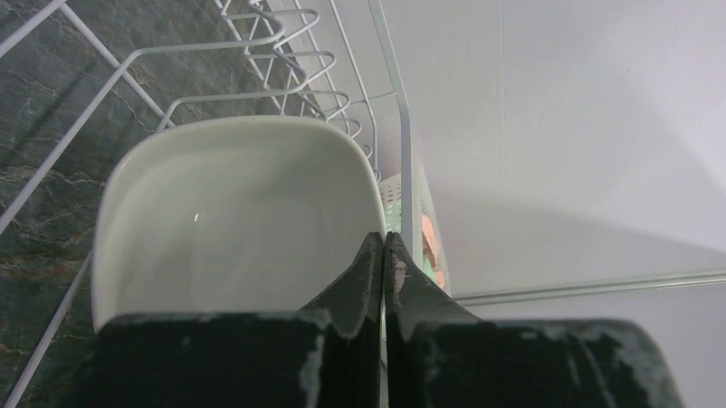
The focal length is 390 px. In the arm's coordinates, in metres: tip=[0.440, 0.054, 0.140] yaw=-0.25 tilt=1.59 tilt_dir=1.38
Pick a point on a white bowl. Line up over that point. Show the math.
White bowl: at (240, 213)
Spot straight below the gripper: (200, 271)
Error right in the image ≈ -0.008 m (as if seen from straight overhead; perspective puts the point's pixel right of the landing spot)
Error up in the image ≈ 0.023 m
Image right, in the arm's axes = (cos(yaw), sin(yaw)) = (cos(-0.25), sin(-0.25)) = (0.969, -0.247)
Image up, in the arm's axes = (-sin(yaw), cos(yaw)) = (0.247, 0.969)
Move = error right × image right + error up × image up = -0.008 × (0.969, -0.247) + 0.023 × (0.247, 0.969) = (-0.002, 0.024) m
Target = tip + move = (0.440, 0.054) + (-0.002, 0.024) = (0.438, 0.078) m
Length of the move = √((-0.002)² + 0.024²) = 0.024 m
Already lined up (within 0.02 m)? 0.024 ≥ 0.02, so no
